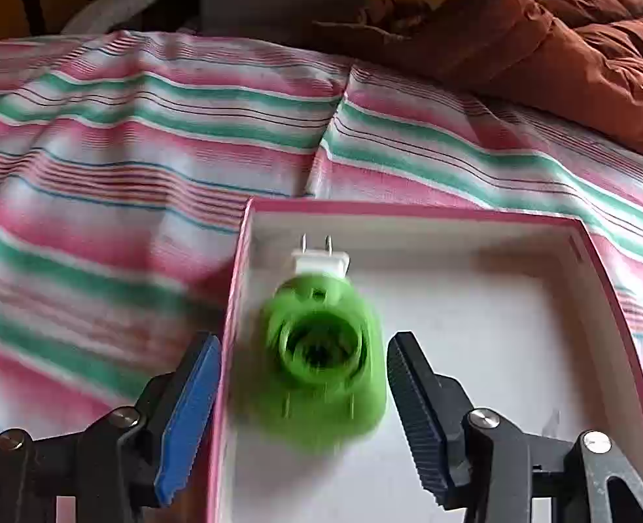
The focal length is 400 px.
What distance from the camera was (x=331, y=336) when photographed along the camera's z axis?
5.49 inches

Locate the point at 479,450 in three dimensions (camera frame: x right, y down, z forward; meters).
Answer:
(0.033, 0.039, 0.072)

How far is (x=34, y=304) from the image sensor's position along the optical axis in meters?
0.177

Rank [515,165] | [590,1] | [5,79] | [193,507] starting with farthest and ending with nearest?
[590,1] → [5,79] → [515,165] → [193,507]

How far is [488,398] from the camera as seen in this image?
16.5cm

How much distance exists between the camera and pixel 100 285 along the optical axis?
0.615 ft

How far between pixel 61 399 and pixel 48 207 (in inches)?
5.11

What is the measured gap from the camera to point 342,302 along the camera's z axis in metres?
0.147

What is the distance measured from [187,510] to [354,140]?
23.6 centimetres

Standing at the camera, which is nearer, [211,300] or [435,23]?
[211,300]

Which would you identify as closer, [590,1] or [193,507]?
[193,507]

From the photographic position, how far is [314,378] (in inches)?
5.02

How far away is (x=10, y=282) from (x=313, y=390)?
0.611 feet

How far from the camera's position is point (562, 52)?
9.99 inches

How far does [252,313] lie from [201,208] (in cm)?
7.7

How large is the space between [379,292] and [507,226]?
80 mm

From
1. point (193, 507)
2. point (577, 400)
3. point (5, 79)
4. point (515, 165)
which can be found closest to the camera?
point (193, 507)

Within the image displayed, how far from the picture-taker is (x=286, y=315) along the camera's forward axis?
0.140 m

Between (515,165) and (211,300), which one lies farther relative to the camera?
(515,165)

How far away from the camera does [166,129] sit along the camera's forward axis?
0.257 m

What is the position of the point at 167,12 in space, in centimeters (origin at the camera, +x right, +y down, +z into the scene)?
(-36.9, -59.5, 78.1)

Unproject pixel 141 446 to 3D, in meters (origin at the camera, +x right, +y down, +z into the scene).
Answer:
(-0.037, 0.039, 0.072)

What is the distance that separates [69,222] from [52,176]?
0.050 metres
